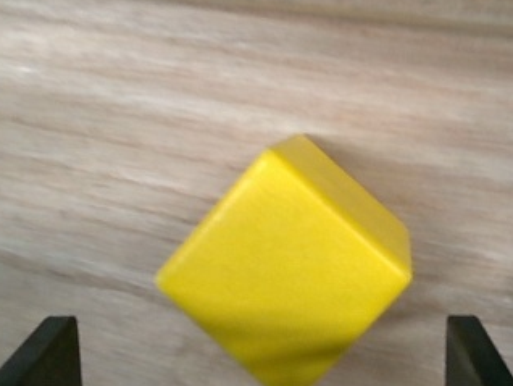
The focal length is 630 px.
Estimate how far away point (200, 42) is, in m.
0.20
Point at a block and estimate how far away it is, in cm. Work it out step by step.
Pixel: (287, 268)
Endpoints: (219, 200), (363, 332)
Span in the image = √((363 − 219)² + (332 − 200)²) = 195 px
Physical span ≈ 4.8 cm
Depth = focal length × physical span ÷ span in the image = 630 × 4.8 ÷ 195 = 15.5 cm
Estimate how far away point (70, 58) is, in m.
0.21
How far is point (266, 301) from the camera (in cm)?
15.4
